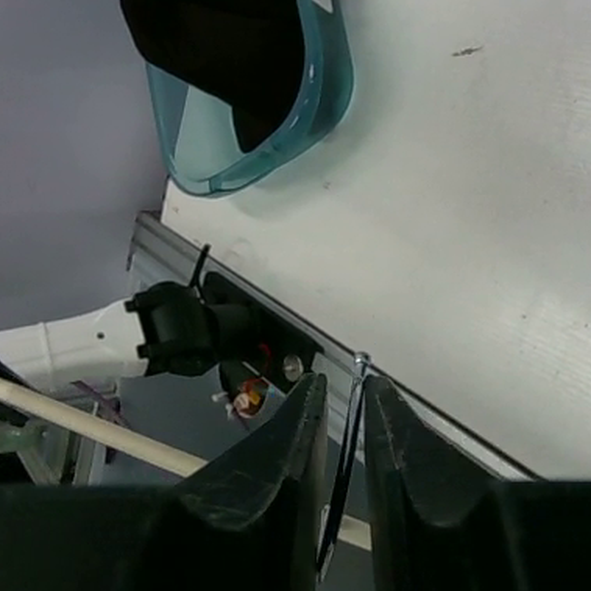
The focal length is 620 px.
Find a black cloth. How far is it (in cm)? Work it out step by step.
Location: (222, 30)
Edge pixels: (162, 70), (303, 41)
Size in pixels = √((303 − 162)² + (70 − 41)²) = 144 px
True size ≈ 12.9 cm
Depth = focal length × true size ÷ size in pixels = 620 × 12.9 ÷ 144 = 55.5 cm
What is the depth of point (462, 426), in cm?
52.0
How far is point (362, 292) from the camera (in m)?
0.59
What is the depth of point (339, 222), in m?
0.61
